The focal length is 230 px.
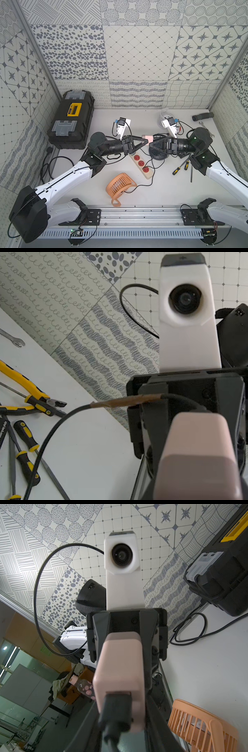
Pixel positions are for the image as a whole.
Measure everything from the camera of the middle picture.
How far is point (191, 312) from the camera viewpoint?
17.7 cm

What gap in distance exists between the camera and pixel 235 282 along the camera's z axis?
1.857ft

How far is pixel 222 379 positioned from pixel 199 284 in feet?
0.234

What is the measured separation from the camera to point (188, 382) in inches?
6.68

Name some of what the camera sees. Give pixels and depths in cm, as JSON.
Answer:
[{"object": "pink plug block", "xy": [198, 479], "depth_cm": 7.1}]

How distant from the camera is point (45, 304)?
29.46 inches

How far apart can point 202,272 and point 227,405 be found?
0.097 m

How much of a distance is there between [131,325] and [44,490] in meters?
0.411

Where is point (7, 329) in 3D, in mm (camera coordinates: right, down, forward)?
(-277, -116, 711)

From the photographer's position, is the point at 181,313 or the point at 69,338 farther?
the point at 69,338

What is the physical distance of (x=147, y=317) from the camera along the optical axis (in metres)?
0.669

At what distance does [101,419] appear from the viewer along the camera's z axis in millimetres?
714

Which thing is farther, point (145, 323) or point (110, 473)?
point (145, 323)

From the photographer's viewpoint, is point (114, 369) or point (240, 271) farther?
point (114, 369)

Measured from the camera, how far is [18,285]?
0.755 meters

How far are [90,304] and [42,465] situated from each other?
1.302ft

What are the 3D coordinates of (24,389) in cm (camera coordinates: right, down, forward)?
(-20.1, 2.5, 60.7)

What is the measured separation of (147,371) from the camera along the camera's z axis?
0.720m
